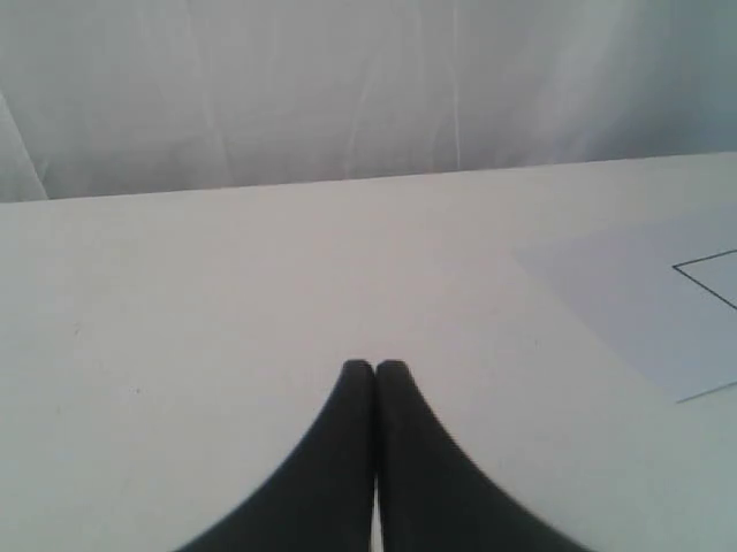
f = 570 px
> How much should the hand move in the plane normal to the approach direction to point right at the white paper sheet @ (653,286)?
Right by 0.232 m, then down by 0.120 m
